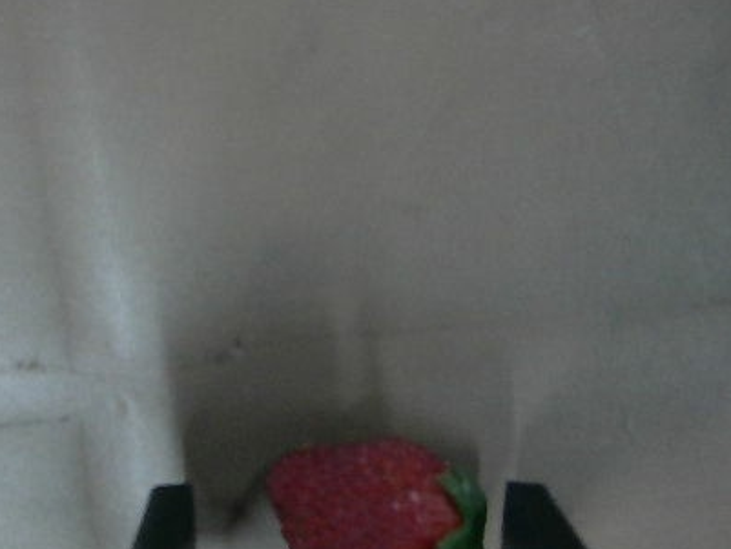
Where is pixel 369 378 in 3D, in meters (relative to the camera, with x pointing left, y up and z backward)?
(-0.001, -0.019, -0.157)

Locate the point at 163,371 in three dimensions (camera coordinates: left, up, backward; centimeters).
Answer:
(3.7, -1.8, -15.3)

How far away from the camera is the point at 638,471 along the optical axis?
0.547 feet

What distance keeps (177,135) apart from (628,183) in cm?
8.0

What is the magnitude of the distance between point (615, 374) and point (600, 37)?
61mm

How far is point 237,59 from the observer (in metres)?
0.143

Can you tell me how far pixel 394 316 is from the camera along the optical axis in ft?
0.510

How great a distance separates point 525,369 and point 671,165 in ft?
0.147

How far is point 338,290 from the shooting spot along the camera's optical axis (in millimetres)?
153

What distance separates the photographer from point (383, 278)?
0.504ft

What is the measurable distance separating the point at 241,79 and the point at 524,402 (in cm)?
7.8

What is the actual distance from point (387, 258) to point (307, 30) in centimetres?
4.3

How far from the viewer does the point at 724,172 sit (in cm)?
15.7

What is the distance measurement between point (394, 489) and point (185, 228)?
0.057m

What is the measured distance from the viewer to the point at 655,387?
0.164 m

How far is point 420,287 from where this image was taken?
0.508ft

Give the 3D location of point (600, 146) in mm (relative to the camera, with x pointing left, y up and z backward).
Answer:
(-41, 23, -153)

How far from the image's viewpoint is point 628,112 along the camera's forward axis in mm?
153
